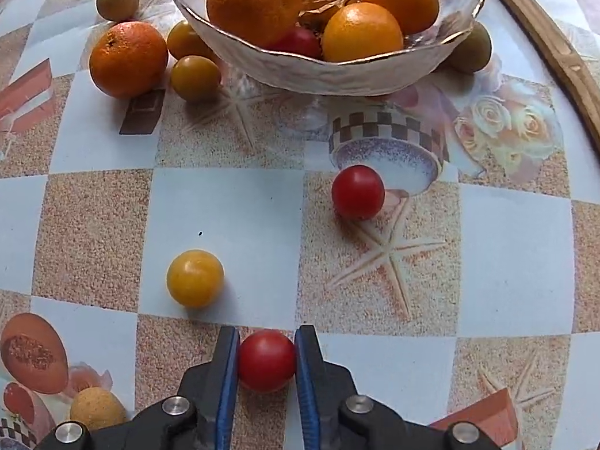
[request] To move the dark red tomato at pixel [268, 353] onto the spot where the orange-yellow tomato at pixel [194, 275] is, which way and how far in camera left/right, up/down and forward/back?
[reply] 26 millimetres to the left; 25 millimetres up; 9 millimetres forward
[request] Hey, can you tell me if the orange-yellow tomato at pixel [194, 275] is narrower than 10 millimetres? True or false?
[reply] false
